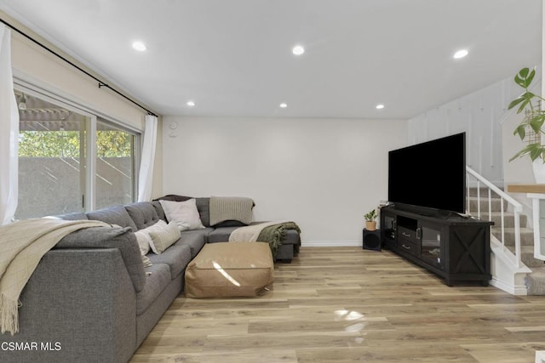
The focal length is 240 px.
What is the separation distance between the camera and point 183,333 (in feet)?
5.93

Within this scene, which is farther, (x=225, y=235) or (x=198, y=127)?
(x=198, y=127)

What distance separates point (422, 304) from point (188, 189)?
366 cm

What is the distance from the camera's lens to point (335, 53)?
7.05ft

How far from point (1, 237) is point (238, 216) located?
2692 mm

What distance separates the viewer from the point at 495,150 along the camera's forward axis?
3332mm

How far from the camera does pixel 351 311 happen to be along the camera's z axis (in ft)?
6.87

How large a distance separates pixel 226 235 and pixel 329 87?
238 cm

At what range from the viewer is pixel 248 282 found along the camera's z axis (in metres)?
2.30

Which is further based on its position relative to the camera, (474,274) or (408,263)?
(408,263)

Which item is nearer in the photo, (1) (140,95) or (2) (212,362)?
(2) (212,362)

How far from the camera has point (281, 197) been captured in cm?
425

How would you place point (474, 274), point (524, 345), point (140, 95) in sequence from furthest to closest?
point (140, 95), point (474, 274), point (524, 345)

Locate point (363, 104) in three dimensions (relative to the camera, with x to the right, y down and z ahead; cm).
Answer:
(137, -116, 355)

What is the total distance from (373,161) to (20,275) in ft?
14.8

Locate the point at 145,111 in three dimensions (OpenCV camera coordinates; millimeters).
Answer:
(-1992, -1093, 3686)

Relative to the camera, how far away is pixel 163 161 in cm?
417

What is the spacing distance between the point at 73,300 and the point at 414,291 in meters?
2.92

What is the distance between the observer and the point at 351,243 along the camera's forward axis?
4.24 m

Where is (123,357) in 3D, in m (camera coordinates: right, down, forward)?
(-0.89, 1.05, 1.40)

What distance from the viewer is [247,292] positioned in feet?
7.58

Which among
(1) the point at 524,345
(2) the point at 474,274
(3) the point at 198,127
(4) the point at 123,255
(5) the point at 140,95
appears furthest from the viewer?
(3) the point at 198,127

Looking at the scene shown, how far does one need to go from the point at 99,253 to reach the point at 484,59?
11.7 feet
